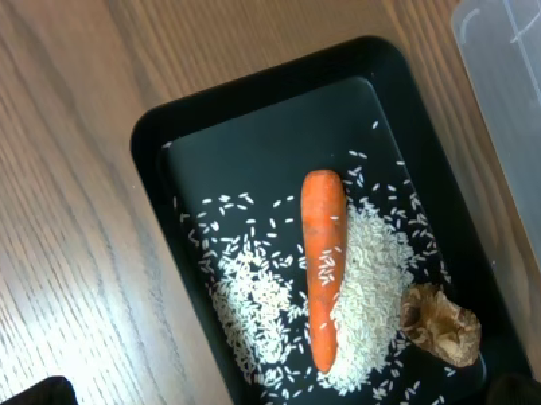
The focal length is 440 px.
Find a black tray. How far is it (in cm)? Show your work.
Position in the image: (232, 141)
Endpoints: (202, 324), (469, 215)
Span in pixels = √((469 − 202)² + (324 − 215)²) = 288 px
Real span ≈ 19.7 cm
Depth = focal length × real span ÷ span in pixels = 440 × 19.7 ÷ 288 = 30.1 cm
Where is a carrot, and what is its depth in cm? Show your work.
Position in the image: (325, 201)
Endpoints: (324, 170), (324, 372)
Span in pixels = 372 − 170 = 202 px
Real span ≈ 13.7 cm
Depth = focal length × real span ÷ span in pixels = 440 × 13.7 ÷ 202 = 29.8 cm
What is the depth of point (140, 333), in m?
0.297
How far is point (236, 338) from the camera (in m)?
0.302
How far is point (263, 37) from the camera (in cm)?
31.7
